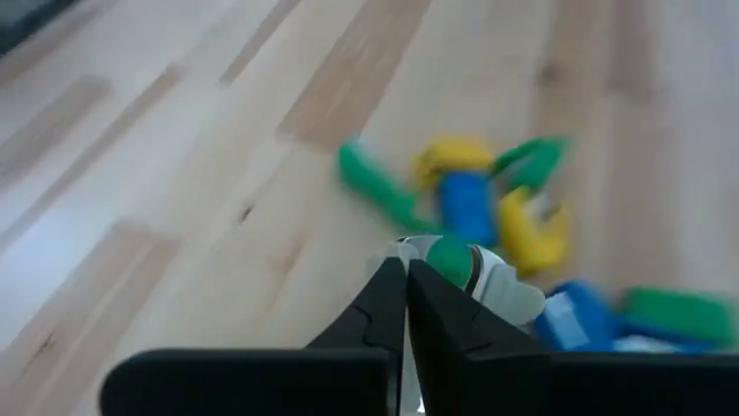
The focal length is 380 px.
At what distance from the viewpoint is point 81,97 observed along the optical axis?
0.218 metres

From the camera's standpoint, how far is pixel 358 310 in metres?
0.073

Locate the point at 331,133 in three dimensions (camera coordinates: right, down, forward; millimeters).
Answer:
(-21, -42, 211)

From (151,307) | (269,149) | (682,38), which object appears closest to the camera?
(151,307)

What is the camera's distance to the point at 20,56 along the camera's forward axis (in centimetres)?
23.3

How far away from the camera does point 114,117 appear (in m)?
0.211

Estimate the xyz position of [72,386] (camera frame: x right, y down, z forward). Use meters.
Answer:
(-0.114, 0.068, 0.142)

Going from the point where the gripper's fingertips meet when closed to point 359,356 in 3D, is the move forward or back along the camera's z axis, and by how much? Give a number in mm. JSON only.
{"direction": "back", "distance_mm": 73}

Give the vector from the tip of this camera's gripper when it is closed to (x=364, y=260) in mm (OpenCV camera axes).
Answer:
(-13, 5, 64)

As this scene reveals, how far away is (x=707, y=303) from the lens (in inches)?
5.75

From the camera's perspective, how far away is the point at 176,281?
164 millimetres

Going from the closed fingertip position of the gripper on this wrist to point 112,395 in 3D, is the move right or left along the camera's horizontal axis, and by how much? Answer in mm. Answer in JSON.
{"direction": "left", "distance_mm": 36}

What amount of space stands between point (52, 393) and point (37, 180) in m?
0.107

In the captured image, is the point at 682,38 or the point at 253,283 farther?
the point at 682,38

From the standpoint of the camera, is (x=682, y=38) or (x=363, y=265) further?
(x=682, y=38)

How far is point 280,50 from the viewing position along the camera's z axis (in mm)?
247

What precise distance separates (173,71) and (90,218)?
10.6cm

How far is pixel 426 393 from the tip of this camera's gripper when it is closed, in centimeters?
3.5

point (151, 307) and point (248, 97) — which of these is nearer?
point (151, 307)

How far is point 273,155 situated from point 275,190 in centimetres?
2.3

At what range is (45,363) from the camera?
5.73 inches

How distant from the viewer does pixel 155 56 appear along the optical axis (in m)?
0.239

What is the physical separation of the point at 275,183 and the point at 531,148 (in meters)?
0.133

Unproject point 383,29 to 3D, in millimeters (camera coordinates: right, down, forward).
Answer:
(10, -125, 262)

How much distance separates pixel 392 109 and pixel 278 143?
69 millimetres

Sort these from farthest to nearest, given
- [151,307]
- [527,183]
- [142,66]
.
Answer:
[142,66]
[527,183]
[151,307]

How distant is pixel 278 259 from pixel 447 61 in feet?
0.555
